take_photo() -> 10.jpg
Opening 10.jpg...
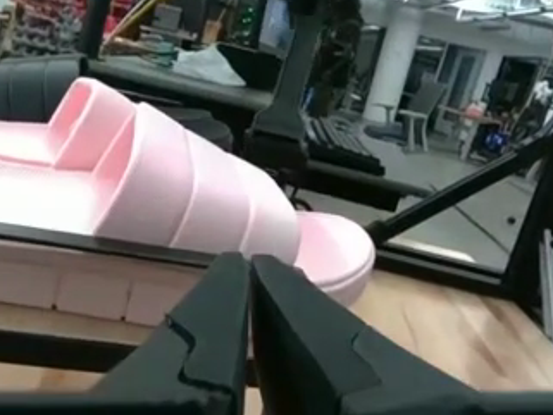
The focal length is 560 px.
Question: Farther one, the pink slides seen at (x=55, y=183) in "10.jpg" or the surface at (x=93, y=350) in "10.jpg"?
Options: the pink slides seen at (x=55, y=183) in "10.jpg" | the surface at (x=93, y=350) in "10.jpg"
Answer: the pink slides seen at (x=55, y=183) in "10.jpg"

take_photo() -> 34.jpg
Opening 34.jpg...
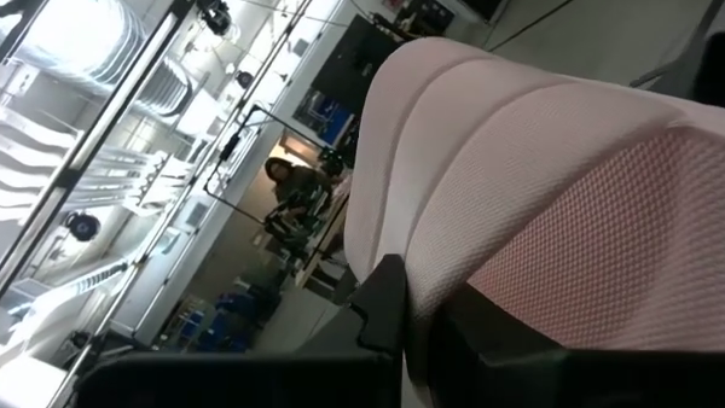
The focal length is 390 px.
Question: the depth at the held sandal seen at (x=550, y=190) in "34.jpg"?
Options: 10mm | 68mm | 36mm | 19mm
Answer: 68mm

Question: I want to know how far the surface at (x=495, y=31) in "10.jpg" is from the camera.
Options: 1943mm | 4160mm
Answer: 4160mm

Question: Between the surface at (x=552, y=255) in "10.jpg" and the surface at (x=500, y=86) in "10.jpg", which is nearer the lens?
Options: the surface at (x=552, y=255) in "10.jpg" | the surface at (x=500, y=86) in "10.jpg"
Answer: the surface at (x=552, y=255) in "10.jpg"

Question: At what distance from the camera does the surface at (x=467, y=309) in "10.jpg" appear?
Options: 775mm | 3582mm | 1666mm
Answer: 775mm

